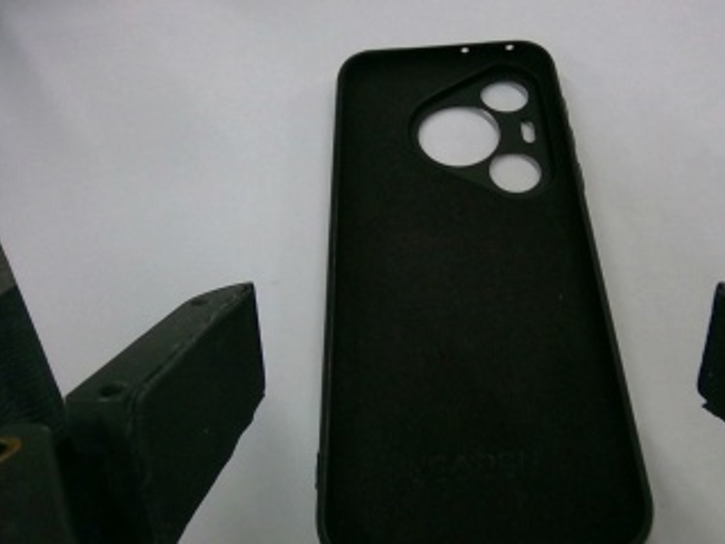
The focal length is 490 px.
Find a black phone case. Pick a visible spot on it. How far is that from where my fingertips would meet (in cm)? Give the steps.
Where the fingertips would meet: at (475, 300), depth: about 11.2 cm
Black phone case: at (481, 452), depth: about 12.8 cm
Forward = object depth - fingertip depth = 12.8 - 11.2 = 1.6 cm
Right of the fingertips: about 0.3 cm
Down from the fingertips: about 4.0 cm
Straight-line distance = sqrt(forward^2 + right^2 + down^2) = sqrt(1.6^2 + 0.3^2 + 4.0^2) = 4.3 cm
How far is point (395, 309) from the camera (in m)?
0.146
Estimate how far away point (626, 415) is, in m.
0.129
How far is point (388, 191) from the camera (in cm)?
16.5
